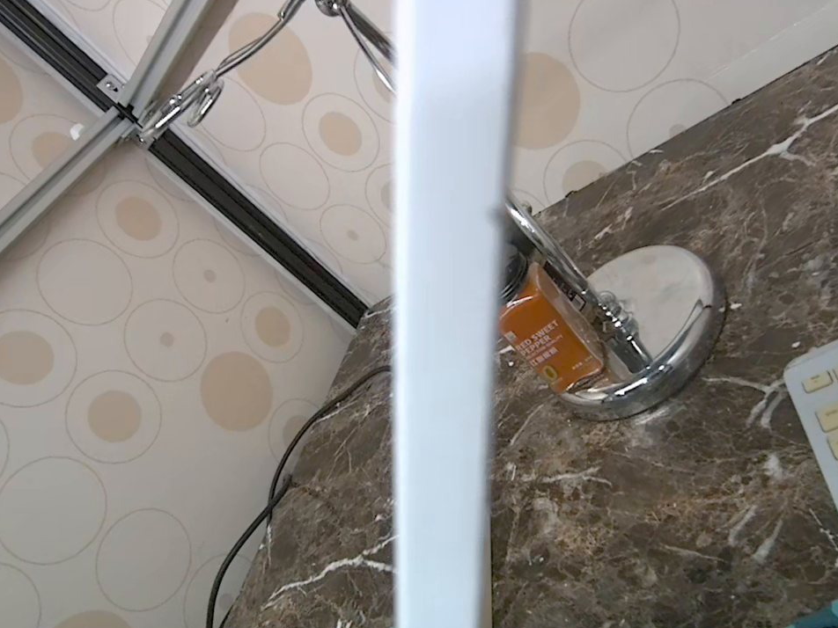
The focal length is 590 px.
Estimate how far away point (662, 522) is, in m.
0.350
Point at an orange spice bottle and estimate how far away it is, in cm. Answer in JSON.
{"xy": [543, 324], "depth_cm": 40.2}
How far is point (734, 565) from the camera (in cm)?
30.6
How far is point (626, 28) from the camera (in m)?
0.574
